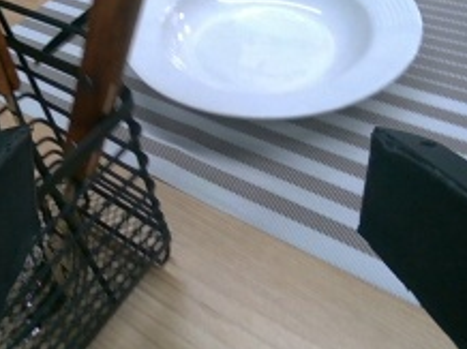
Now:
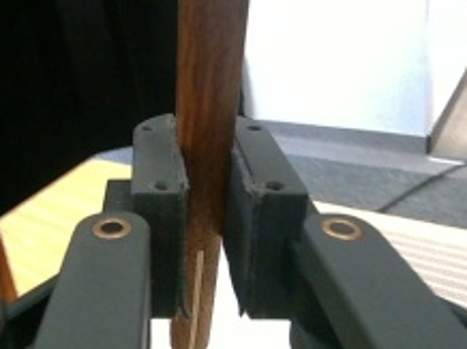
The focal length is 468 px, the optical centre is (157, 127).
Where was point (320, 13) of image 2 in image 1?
out of view
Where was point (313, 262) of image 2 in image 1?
on the gripper
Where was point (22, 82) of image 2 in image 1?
out of view
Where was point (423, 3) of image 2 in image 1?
out of view
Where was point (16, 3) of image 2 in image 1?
out of view
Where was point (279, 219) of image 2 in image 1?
on the gripper
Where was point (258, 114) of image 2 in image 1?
out of view
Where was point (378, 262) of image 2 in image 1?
on the gripper
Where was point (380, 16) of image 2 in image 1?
out of view
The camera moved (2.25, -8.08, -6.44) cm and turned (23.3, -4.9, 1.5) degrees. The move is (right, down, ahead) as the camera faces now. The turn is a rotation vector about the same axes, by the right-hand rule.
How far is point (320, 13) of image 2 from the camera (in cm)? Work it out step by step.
Match in image 1: out of view, so can't triangulate
Depth by eye ≈ 180.2 cm
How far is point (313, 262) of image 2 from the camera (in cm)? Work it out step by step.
Match in image 1: it moves with the camera, so can't triangulate
Depth by eye ≈ 6.6 cm
